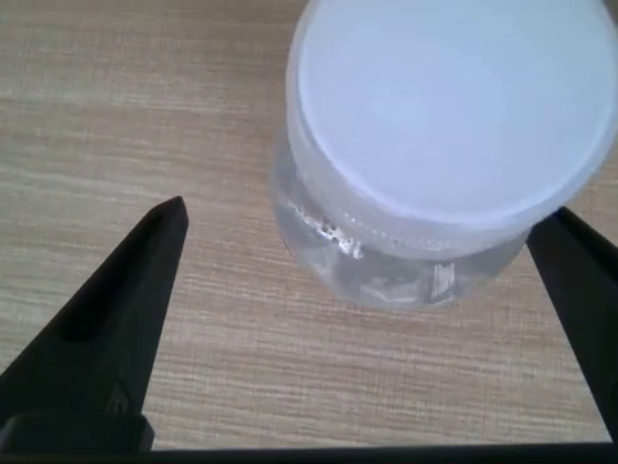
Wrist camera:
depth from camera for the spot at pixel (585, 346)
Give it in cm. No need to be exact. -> 9 cm
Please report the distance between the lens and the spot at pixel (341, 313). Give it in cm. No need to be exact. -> 24 cm
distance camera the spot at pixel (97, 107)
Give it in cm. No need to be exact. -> 27 cm
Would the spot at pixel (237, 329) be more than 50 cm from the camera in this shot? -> nope
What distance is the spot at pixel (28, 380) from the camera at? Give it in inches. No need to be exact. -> 3 in
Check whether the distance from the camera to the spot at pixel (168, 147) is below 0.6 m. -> yep
